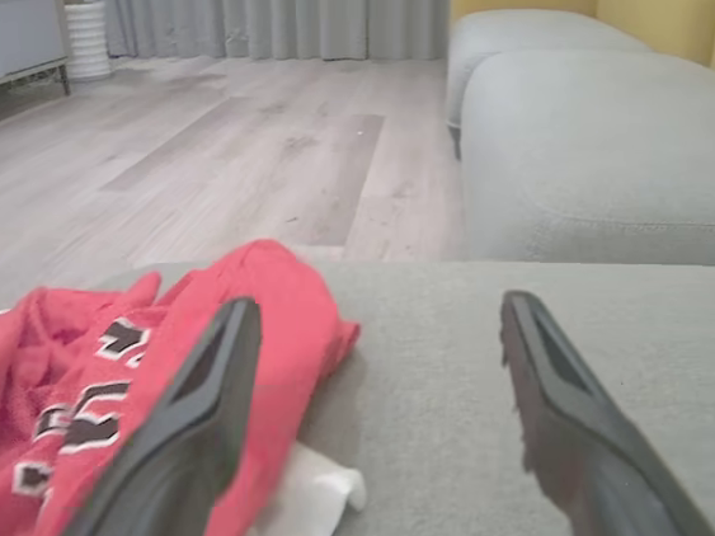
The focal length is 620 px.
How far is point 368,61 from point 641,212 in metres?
3.29

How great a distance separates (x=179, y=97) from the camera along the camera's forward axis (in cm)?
281.2

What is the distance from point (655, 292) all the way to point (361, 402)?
23.1 centimetres

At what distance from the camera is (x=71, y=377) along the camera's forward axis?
11.64 inches

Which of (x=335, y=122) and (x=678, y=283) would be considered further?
(x=335, y=122)

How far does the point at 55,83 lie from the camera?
124.03 inches

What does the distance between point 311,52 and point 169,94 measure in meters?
1.22

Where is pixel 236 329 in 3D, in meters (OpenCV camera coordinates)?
(-0.019, 0.010, 0.097)

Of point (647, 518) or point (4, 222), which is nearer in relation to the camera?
point (647, 518)

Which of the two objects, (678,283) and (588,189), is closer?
(678,283)

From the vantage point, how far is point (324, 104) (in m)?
2.64

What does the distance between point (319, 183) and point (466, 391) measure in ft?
4.80

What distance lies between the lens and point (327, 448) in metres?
0.30

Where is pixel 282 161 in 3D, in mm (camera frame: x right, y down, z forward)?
(-232, -329, 1924)

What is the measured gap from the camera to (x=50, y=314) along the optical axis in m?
0.37

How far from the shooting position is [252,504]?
0.22m

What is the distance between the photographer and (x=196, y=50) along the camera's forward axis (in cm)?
386.1
